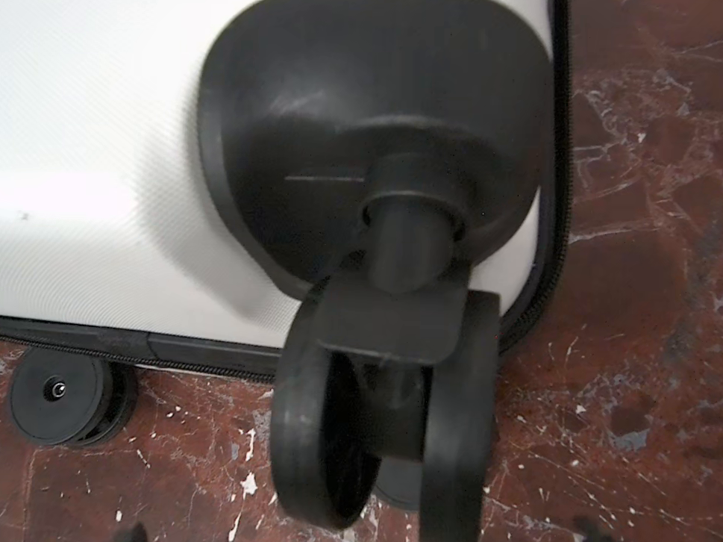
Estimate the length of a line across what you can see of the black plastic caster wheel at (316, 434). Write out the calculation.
Actual size ≈ 4.3 cm
Edges: (288, 334), (342, 528)
Size in pixels = √((342 − 288)² + (528 − 334)²) = 201 px
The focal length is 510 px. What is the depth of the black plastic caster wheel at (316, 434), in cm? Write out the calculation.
Depth = focal length × actual size / size in pixels = 510 × 4.3 / 201 = 10.9 cm
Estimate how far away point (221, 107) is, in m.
0.109
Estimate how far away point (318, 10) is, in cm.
10.6
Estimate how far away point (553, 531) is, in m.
0.244
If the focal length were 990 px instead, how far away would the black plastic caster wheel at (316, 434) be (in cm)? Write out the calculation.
Depth = focal length × actual size / size in pixels = 990 × 4.3 / 201 = 21.2 cm
